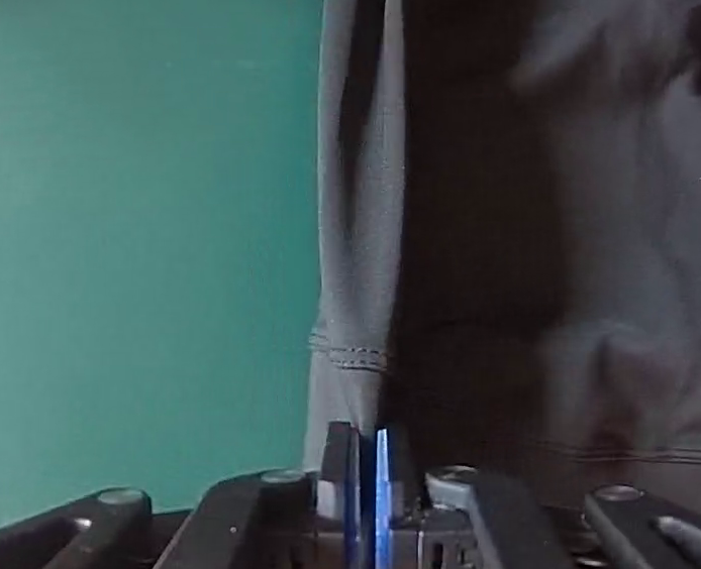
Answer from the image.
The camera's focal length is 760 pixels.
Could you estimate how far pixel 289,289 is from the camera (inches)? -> 9.3in
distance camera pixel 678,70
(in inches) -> 11.1in
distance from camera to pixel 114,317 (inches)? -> 8.7in
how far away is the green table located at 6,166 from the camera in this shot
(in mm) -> 222mm
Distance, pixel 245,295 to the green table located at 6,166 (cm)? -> 8.8cm
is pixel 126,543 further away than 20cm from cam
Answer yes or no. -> No
